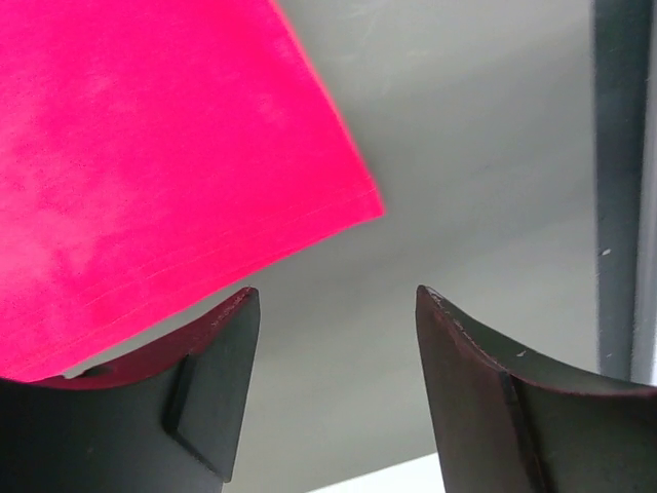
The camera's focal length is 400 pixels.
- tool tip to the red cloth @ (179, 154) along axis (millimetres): 58
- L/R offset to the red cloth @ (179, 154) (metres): left 0.068
